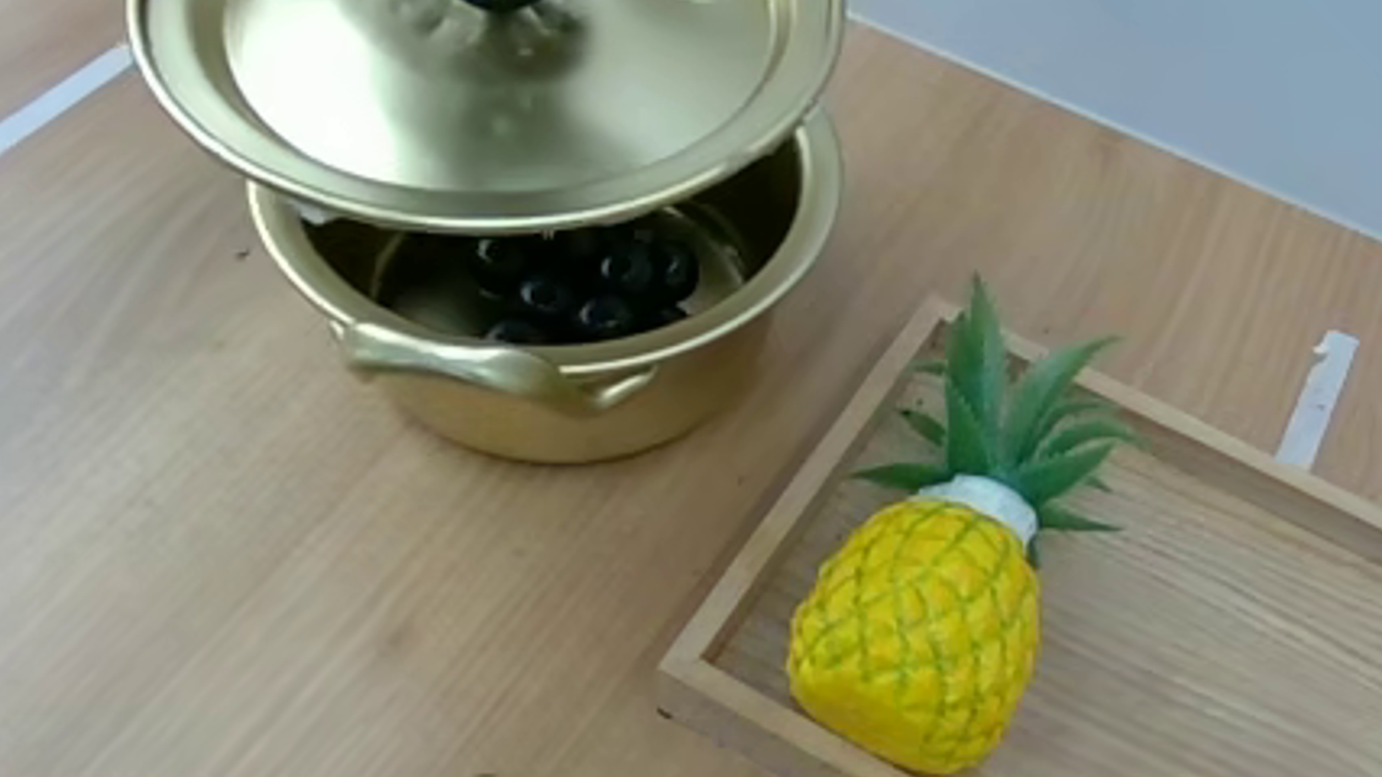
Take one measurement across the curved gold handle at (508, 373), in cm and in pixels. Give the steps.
Real span ≈ 7.5 cm
Opposite edges: (344, 350), (636, 392)
Span in pixels = √((636 - 344)² + (392 - 350)²) = 295 px
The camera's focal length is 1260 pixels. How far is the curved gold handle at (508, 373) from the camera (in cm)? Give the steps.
Depth = focal length × real span / span in pixels = 1260 × 7.5 / 295 = 32.0 cm
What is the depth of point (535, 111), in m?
0.30
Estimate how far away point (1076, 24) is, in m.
0.48
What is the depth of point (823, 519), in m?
0.37
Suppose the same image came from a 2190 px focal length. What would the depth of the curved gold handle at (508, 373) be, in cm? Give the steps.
Depth = focal length × real span / span in pixels = 2190 × 7.5 / 295 = 55.7 cm
